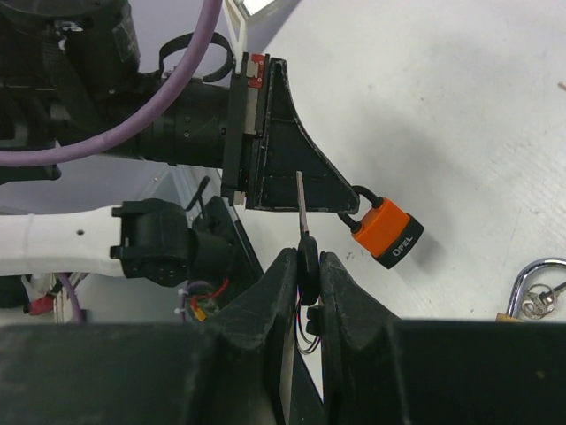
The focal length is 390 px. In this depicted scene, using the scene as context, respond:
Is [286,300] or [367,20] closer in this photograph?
[286,300]

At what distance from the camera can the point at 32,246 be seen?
0.394 m

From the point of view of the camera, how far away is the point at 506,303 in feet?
0.922

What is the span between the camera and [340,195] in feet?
0.934

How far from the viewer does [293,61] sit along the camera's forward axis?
53.9cm

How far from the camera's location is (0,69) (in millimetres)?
211

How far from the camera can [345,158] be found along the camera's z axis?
430mm

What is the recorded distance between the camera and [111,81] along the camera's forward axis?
0.216 m

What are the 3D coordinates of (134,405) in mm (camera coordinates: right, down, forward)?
(-11, 15, 30)

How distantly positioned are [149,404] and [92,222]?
1.403 feet

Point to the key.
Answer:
(301, 208)

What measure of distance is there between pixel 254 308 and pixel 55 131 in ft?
0.700

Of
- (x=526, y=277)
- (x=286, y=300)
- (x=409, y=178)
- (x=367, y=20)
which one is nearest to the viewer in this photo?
(x=286, y=300)

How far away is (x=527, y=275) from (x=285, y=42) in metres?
0.453

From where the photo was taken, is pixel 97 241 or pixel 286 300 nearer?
pixel 286 300

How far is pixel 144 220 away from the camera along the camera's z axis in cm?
42.8

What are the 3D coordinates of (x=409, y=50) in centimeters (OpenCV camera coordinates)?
(13.7, -17.4, 40.2)

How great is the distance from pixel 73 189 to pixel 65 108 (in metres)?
0.522
